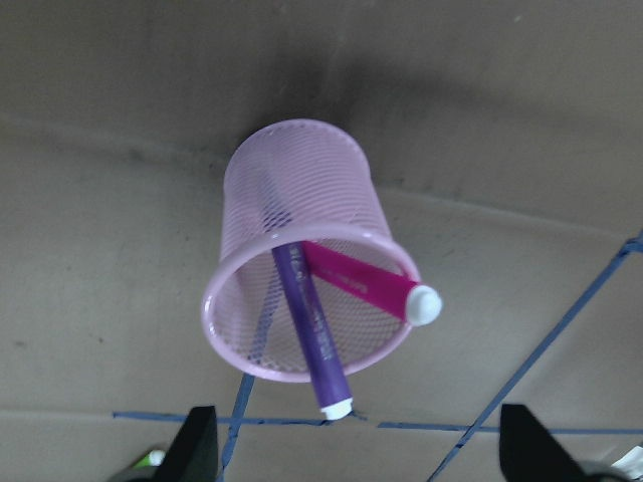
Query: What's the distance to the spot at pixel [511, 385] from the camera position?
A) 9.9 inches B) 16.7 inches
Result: B
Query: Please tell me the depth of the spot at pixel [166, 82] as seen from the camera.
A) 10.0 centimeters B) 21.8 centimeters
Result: B
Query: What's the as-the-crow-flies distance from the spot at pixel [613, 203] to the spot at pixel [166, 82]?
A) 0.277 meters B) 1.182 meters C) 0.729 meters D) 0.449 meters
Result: A
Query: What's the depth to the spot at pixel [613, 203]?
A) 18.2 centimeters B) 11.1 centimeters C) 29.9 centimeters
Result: C
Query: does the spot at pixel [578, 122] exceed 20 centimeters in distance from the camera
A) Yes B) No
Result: A
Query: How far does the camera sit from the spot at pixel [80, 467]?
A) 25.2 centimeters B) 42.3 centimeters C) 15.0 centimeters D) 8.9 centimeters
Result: B
